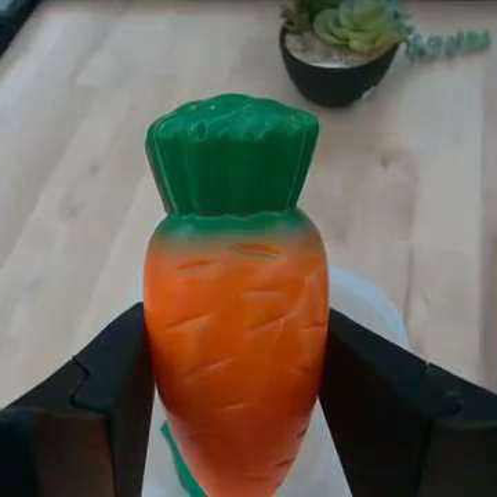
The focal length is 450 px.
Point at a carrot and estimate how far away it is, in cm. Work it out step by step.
Location: (236, 262)
Endpoints: (144, 296), (326, 296)
Size in pixels = 326 - 144 = 182 px
Actual size ~ 3.5 cm
Depth = focal length * actual size / size in pixels = 450 * 3.5 / 182 = 8.7 cm
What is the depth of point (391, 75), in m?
0.420
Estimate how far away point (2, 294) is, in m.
0.380
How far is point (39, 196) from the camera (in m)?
0.428
